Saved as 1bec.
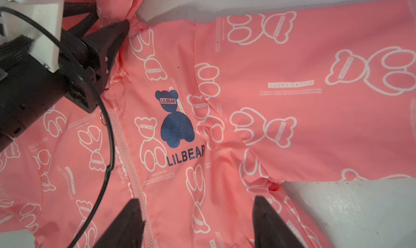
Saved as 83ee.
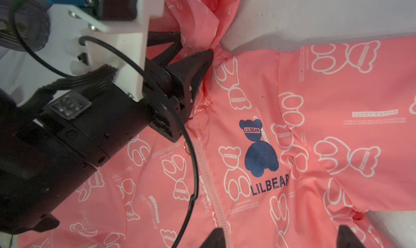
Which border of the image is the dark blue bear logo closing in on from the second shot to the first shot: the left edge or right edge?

left edge

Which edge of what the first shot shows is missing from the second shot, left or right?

right

